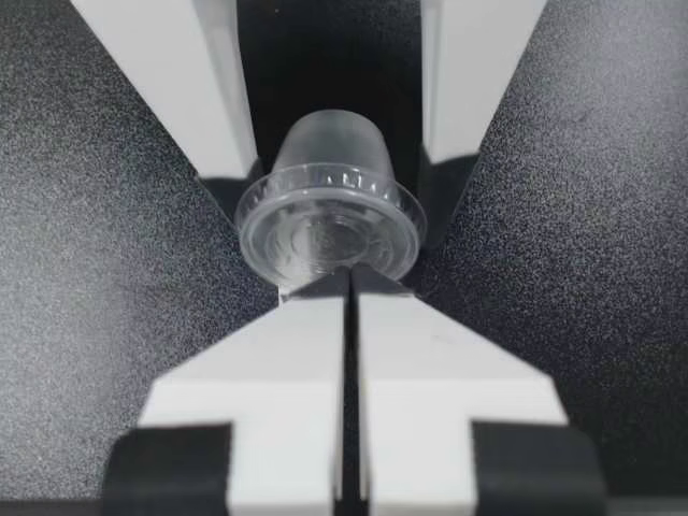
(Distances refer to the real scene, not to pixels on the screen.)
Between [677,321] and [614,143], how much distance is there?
0.052 m

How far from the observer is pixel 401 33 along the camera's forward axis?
0.659 ft

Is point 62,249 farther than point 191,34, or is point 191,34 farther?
point 62,249

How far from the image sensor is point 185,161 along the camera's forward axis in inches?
7.64

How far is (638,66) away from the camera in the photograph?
19.7 centimetres

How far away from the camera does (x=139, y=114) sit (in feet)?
0.648

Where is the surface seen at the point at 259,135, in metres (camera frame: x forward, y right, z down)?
(0.195, -0.023, -0.038)

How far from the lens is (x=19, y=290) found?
0.187m

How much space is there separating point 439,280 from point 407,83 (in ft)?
0.191

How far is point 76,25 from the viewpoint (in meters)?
0.205

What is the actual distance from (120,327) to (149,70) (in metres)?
0.088

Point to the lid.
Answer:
[328,231]

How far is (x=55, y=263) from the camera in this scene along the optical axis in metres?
0.188

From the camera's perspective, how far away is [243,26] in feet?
0.666

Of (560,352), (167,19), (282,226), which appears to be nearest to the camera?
(167,19)

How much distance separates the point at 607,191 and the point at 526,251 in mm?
29

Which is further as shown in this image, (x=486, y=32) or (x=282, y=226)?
(x=282, y=226)

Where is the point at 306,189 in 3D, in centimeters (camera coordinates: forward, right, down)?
(12.8, -0.6, -1.5)
